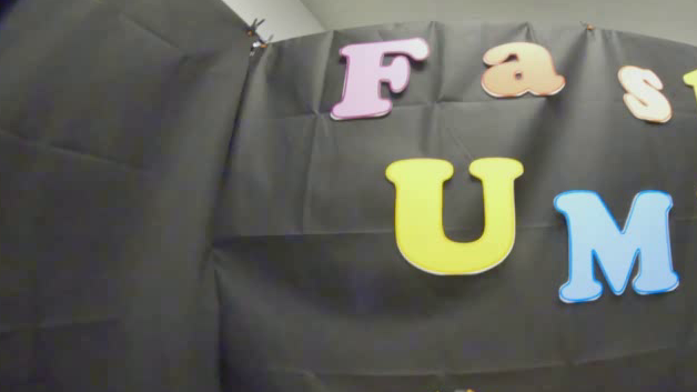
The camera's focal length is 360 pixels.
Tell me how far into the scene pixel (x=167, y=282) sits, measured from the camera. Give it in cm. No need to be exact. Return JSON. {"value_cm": 85}
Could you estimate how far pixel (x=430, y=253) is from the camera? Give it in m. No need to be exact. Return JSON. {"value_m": 0.83}
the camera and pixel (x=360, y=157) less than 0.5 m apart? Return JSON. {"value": false}
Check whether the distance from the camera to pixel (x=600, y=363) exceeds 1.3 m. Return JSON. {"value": false}
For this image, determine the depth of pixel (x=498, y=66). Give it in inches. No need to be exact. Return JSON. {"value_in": 38}
